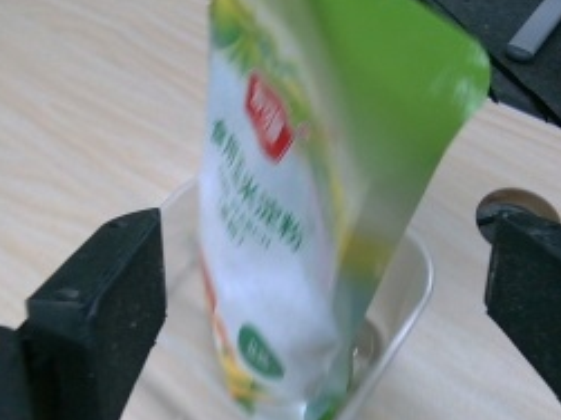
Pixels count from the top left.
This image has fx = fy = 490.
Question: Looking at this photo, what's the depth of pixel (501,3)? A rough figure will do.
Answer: approx. 133 cm

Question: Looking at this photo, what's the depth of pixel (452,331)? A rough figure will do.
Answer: approx. 26 cm

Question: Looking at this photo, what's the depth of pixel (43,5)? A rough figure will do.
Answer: approx. 47 cm

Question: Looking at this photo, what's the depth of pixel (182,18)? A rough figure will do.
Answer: approx. 43 cm

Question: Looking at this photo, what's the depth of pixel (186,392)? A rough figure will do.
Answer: approx. 26 cm

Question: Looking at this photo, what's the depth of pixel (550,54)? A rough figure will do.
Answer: approx. 120 cm

